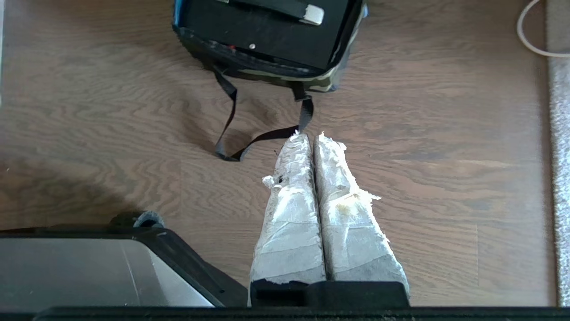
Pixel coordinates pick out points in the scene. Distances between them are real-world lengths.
distance between pixel x=450, y=145 and pixel x=436, y=286 = 28.6cm
pixel x=121, y=49 z distance from camera = 63.2cm
pixel x=205, y=63 vs pixel x=93, y=134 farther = pixel x=93, y=134
real distance pixel x=121, y=49 to pixel x=93, y=134 = 20.0cm
pixel x=149, y=207 z-depth = 61.4cm
